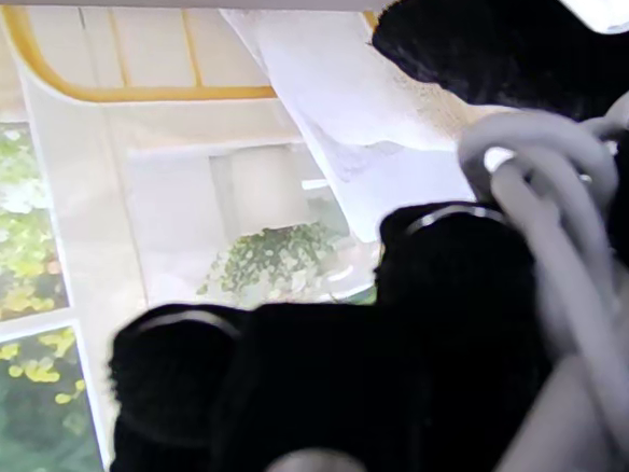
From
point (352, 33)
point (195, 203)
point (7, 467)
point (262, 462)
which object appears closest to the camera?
point (262, 462)

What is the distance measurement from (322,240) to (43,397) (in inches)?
9.19

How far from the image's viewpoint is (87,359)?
42.8 centimetres

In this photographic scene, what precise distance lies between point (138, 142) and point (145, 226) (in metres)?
0.063

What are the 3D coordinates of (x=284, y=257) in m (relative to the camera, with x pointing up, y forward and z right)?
(-0.017, 0.506, -0.022)

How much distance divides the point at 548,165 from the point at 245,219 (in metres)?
0.419

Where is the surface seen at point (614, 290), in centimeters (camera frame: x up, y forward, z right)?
(-0.8, 7.7, 4.2)

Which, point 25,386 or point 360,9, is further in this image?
point 360,9

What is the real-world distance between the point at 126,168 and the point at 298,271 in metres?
0.156

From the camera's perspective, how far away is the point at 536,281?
0.076 metres

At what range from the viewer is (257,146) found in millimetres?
501

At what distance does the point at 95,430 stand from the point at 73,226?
0.452 feet

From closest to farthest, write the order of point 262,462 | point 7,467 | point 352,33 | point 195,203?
point 262,462, point 7,467, point 195,203, point 352,33

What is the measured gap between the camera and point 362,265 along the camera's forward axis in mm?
543

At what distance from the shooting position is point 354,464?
5.9cm

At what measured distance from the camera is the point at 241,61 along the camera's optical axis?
0.503 meters

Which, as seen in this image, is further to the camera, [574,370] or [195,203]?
[195,203]

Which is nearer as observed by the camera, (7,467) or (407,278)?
(407,278)

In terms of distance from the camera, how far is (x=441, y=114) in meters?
0.596

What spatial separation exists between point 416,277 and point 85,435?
0.402 metres

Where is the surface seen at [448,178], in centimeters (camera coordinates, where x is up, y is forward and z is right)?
(6.0, 59.3, 14.0)

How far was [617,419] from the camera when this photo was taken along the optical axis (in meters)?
0.068

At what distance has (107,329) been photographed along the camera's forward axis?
43.5 cm
